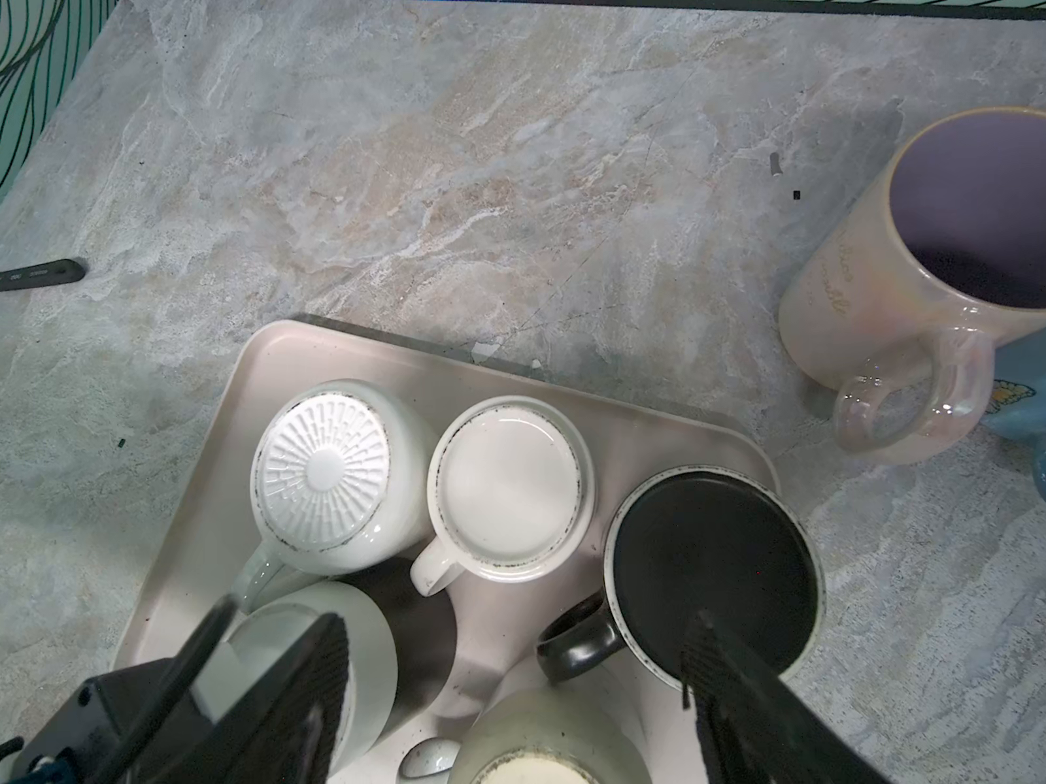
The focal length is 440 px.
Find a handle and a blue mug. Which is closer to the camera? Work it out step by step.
Handle: pixel (955, 349), depth ≈ 17.3 cm
Blue mug: pixel (1033, 393), depth ≈ 20.9 cm
Compare the depths: 17.3 < 20.9
Closer: handle
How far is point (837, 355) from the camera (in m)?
0.24
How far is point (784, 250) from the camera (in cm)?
29.9
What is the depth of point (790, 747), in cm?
6.1
